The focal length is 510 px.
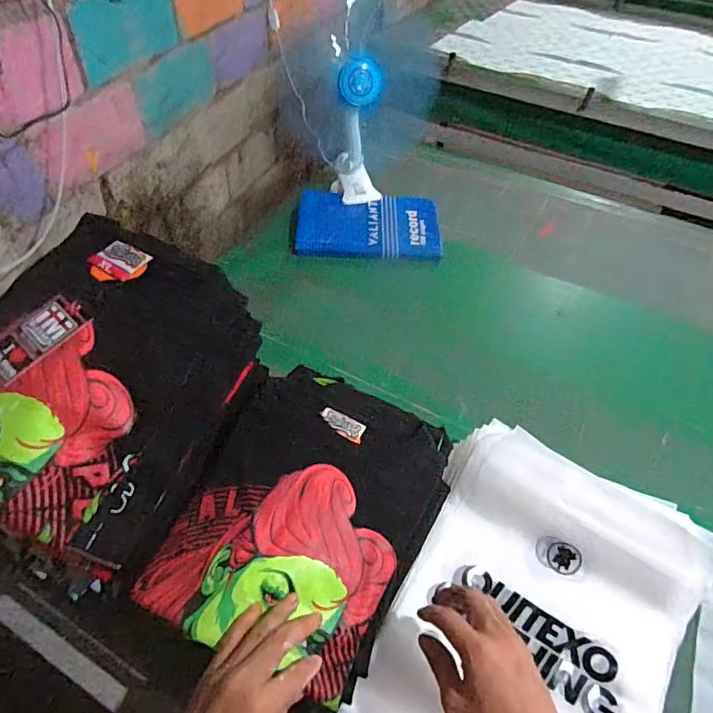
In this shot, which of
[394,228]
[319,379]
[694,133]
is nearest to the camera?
[319,379]

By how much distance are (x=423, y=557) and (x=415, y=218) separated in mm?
706

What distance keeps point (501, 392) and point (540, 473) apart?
0.233 m

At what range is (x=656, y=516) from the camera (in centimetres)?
52.7

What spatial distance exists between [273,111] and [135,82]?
0.925m

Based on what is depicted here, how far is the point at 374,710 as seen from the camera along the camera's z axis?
0.484 meters

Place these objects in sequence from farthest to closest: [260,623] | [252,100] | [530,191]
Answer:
[252,100] > [530,191] > [260,623]

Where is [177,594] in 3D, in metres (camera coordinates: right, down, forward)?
(-0.161, 0.214, 0.456)

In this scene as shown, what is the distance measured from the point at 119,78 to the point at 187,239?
636mm

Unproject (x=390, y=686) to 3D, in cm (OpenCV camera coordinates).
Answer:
(3.3, 32.5, 49.9)

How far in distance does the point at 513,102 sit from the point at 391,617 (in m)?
1.768

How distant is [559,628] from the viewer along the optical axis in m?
0.540

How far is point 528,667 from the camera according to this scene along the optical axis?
40.2 cm

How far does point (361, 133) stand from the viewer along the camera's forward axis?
1.060m

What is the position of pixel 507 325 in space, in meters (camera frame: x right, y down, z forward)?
(0.266, -0.054, 0.892)

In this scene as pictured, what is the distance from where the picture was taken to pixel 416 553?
56.6 centimetres

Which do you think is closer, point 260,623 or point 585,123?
point 260,623

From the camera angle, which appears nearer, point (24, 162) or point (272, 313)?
point (272, 313)

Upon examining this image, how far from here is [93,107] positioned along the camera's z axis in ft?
5.058

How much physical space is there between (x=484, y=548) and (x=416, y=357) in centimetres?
33.8

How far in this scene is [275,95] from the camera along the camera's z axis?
2.464 m

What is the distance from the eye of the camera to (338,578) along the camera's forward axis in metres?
0.477

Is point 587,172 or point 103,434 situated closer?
point 103,434
